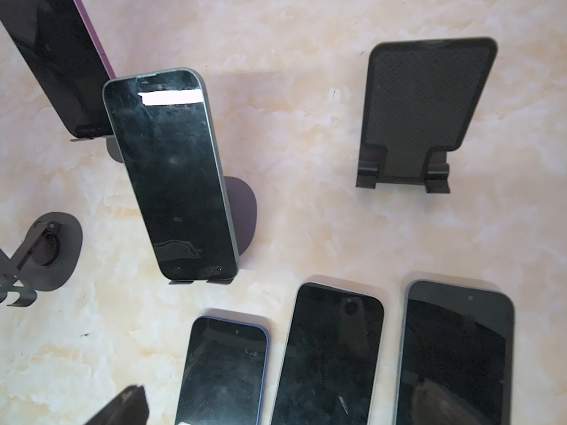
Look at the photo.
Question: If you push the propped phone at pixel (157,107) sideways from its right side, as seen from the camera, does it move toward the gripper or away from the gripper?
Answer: away from the gripper

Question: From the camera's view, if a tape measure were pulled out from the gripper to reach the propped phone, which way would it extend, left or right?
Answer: left

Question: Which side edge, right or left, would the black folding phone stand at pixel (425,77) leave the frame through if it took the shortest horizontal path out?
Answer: right

